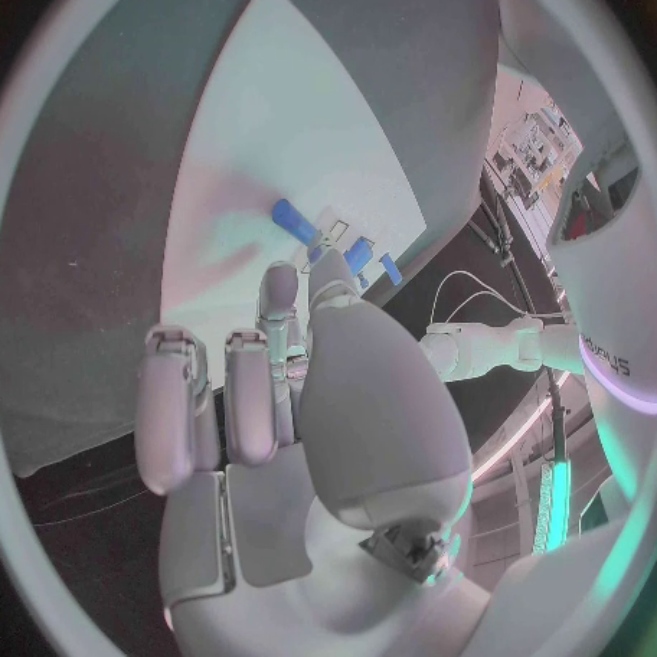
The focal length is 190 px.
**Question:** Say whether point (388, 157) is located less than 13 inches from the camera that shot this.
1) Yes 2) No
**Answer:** 1

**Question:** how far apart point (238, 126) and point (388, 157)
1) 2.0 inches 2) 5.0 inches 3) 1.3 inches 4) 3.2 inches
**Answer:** 2

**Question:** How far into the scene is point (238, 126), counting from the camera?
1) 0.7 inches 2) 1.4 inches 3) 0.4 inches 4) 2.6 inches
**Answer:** 4

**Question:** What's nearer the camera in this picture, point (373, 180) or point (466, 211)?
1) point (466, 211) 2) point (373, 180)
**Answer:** 2

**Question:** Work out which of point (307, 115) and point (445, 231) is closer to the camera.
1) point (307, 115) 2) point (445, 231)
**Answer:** 1

